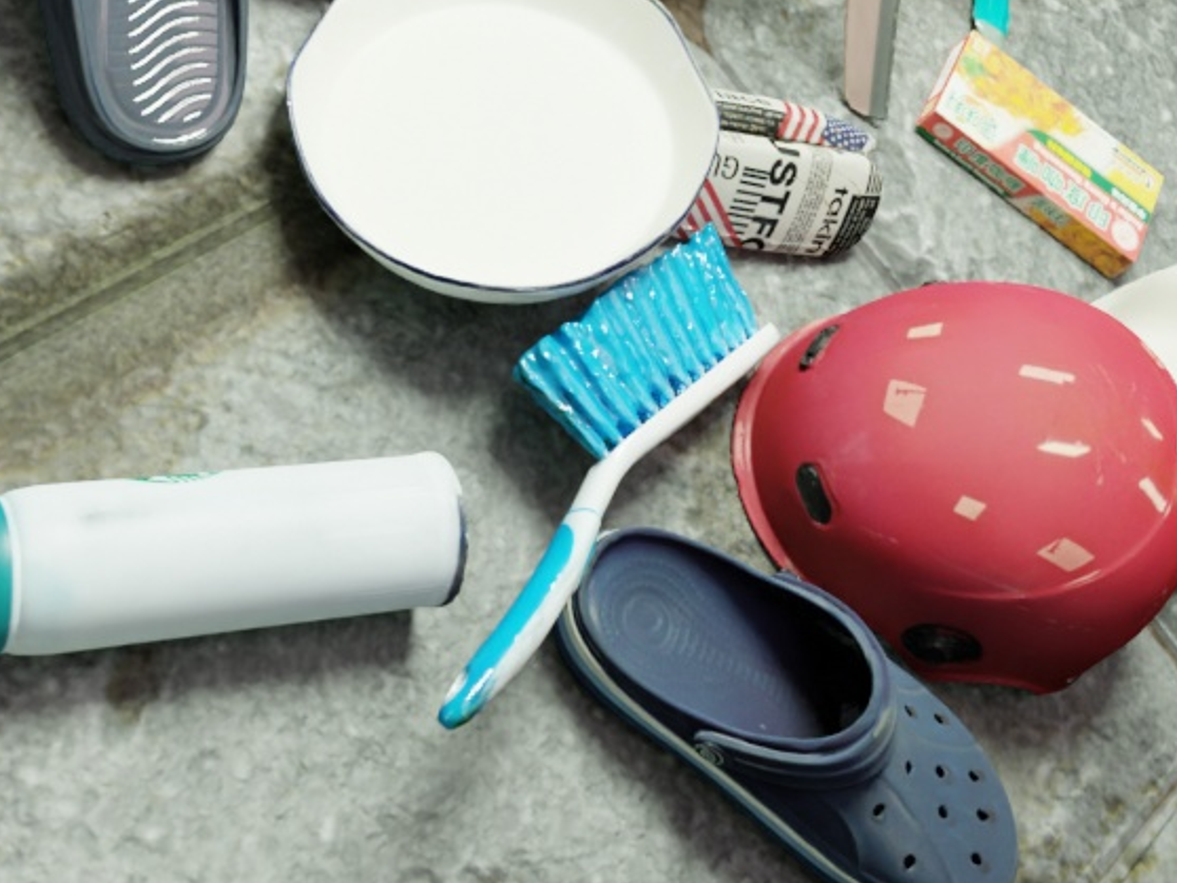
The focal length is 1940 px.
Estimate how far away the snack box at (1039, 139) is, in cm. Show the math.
Endpoints: (939, 74), (1146, 236)
Real span ≈ 16.0 cm
Apparent span = √((1146 - 939)² + (236 - 74)²) = 263 px
Depth = focal length × real span / apparent span = 1940 × 16.0 / 263 = 118.0 cm
